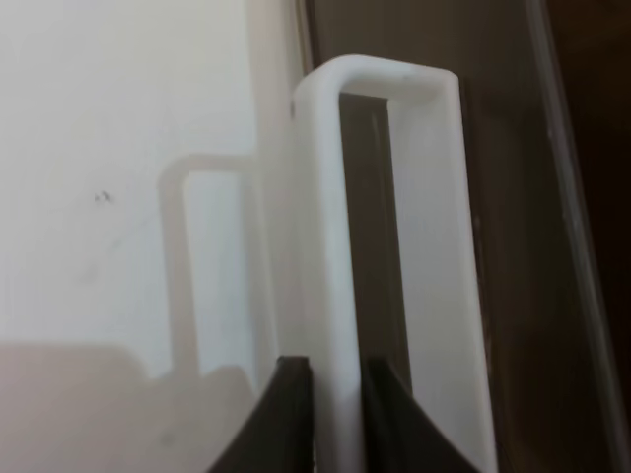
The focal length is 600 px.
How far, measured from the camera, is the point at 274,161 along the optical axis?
0.179 meters

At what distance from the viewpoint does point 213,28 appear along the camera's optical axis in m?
0.173

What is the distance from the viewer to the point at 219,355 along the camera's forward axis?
0.535ft

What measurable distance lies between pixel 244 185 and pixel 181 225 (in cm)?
2.2

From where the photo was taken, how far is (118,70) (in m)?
0.160

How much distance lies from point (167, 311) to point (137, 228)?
2.3cm

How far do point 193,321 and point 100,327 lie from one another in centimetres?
2.4

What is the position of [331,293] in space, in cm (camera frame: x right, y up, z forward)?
(0.3, -1.0, 10.8)

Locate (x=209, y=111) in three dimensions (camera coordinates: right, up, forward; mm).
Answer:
(-30, 35, 169)

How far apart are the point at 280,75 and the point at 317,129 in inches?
3.00

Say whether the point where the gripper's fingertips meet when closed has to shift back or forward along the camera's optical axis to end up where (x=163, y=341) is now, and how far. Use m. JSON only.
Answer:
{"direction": "forward", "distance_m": 0.036}

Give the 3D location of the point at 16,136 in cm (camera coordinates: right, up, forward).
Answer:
(-7.2, 2.4, 14.5)

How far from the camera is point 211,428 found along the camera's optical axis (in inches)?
6.26

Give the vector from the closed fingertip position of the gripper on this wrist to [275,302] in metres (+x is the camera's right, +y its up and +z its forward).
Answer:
(-0.015, 0.011, 0.053)

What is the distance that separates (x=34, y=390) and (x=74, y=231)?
0.126 ft

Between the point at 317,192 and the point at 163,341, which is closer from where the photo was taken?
the point at 317,192

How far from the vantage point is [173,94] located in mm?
165

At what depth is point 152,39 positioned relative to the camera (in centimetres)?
16.5

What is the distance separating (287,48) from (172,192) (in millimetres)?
59

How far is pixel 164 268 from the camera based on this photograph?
15.9cm

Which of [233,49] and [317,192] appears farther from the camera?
[233,49]

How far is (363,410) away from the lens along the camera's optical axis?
0.341 feet

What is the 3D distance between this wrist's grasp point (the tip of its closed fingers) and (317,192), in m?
0.039

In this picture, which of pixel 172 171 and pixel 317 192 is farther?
pixel 172 171
